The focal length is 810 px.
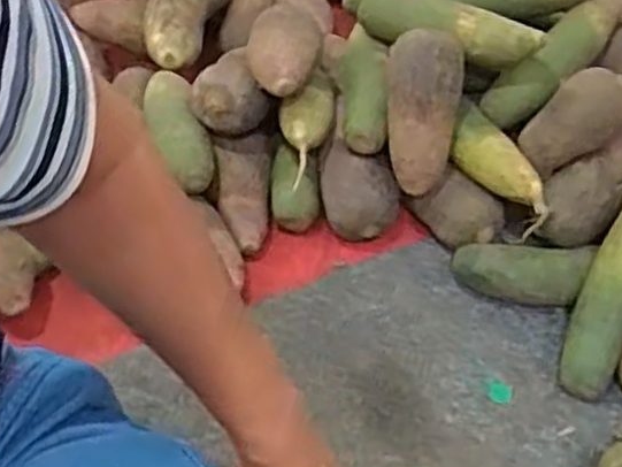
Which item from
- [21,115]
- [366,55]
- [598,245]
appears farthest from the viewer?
[366,55]

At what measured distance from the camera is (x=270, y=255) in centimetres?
87.8

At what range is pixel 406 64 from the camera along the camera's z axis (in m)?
0.775

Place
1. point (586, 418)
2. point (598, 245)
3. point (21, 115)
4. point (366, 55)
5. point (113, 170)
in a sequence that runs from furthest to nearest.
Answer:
point (366, 55) → point (598, 245) → point (586, 418) → point (113, 170) → point (21, 115)

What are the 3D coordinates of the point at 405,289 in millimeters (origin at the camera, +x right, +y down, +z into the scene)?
(96, 56, 817)

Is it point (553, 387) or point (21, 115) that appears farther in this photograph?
point (553, 387)

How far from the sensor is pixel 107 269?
0.403 metres

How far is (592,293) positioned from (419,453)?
21.4 cm

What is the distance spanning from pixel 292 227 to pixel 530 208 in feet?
0.822

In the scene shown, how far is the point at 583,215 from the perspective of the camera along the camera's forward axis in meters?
0.782

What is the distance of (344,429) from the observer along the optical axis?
731mm

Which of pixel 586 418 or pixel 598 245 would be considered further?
pixel 598 245

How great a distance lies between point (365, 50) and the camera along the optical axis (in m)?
0.876

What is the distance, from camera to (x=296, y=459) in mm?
497

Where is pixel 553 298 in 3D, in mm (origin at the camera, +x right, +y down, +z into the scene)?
(233, 62, 766)

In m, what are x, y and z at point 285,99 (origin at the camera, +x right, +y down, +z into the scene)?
(-0.025, -0.135, 0.814)

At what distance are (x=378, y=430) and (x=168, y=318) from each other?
36.5 cm

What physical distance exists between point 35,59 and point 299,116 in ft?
1.783

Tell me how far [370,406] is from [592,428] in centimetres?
19.7

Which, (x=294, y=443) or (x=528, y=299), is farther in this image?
(x=528, y=299)

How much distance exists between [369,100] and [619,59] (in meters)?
0.284

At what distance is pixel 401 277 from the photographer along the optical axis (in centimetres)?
82.2

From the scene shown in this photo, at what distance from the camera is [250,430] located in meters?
0.458
